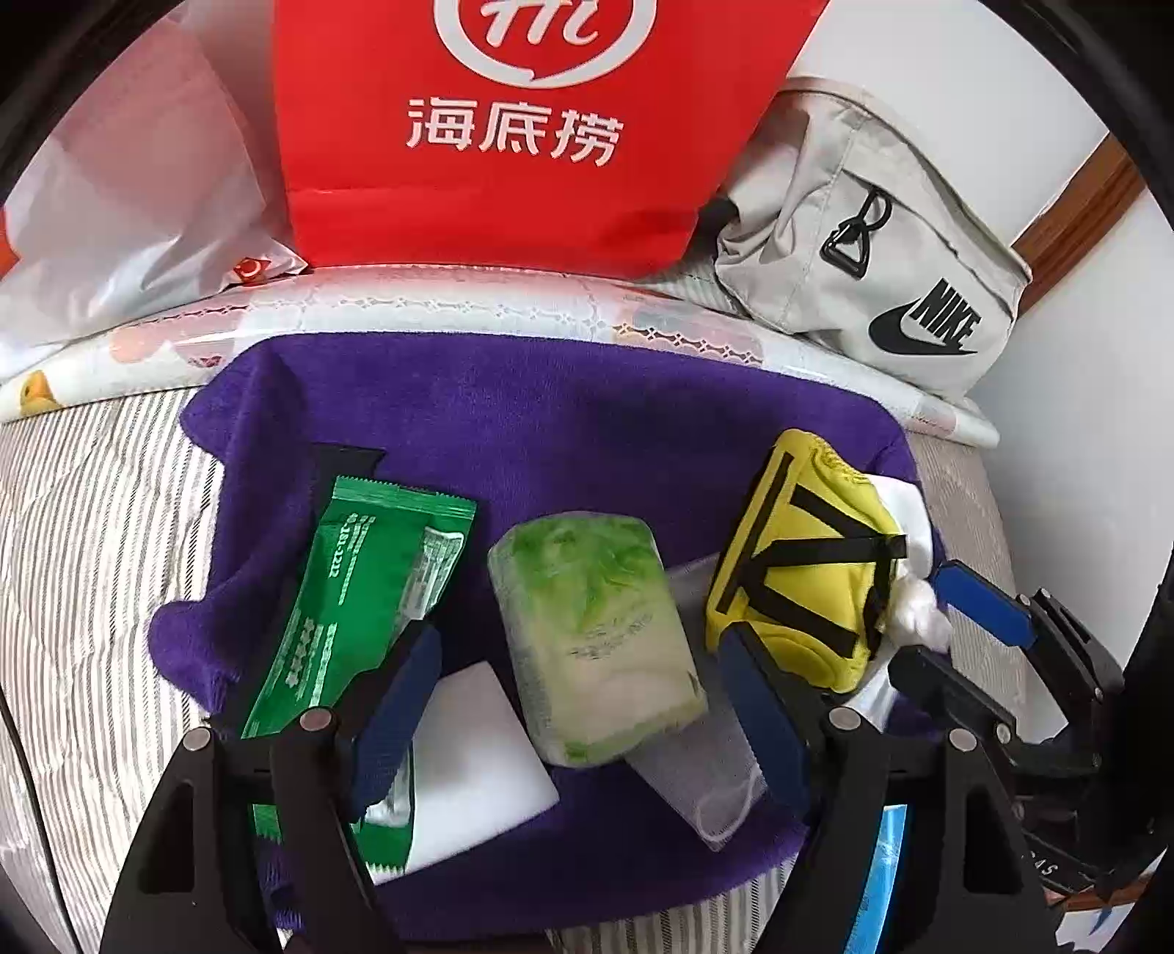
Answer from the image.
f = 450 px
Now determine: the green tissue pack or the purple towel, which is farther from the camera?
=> purple towel
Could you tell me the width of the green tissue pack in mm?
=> 55
